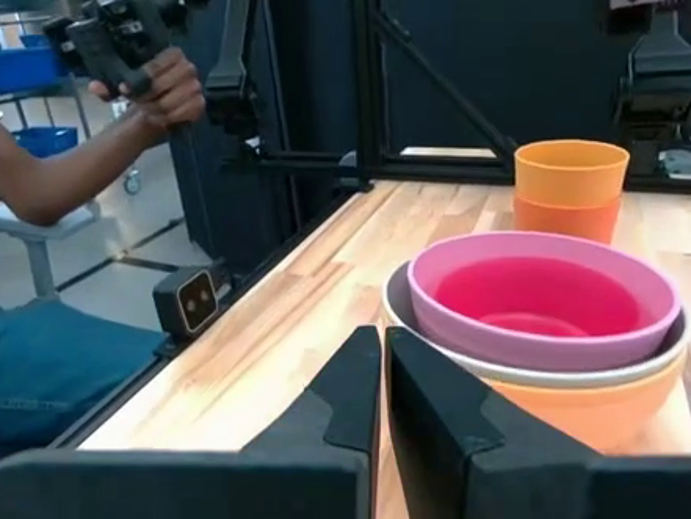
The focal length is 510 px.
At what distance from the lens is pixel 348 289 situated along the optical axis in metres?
0.49

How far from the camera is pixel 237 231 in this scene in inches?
89.54

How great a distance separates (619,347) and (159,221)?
122.66 inches

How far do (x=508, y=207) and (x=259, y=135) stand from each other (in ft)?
1.50

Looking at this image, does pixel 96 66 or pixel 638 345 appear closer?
pixel 638 345

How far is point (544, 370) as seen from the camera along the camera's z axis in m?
0.25

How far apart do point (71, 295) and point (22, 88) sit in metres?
1.56

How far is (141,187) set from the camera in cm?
359.9

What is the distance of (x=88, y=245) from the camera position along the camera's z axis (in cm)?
280.6

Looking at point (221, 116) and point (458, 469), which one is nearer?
point (458, 469)

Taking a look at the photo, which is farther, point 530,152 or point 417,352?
point 530,152

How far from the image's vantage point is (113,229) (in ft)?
9.78

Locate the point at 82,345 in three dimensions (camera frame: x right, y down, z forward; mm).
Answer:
(-409, 134, 774)

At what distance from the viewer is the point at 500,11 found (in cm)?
120.6

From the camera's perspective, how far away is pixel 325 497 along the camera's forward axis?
3.5 cm

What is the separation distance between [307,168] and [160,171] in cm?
310.9

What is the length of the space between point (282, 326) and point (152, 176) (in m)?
3.54

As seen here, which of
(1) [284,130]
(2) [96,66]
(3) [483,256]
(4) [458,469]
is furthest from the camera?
(1) [284,130]

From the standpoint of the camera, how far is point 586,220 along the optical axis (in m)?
0.37

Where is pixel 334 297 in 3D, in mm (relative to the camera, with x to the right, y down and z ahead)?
(-11, 36, 482)

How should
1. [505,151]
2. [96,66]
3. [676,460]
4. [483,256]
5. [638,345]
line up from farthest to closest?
[505,151] → [96,66] → [483,256] → [638,345] → [676,460]

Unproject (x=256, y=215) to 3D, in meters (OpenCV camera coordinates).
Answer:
(-0.376, -0.184, 2.123)

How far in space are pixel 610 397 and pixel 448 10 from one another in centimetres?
123.1
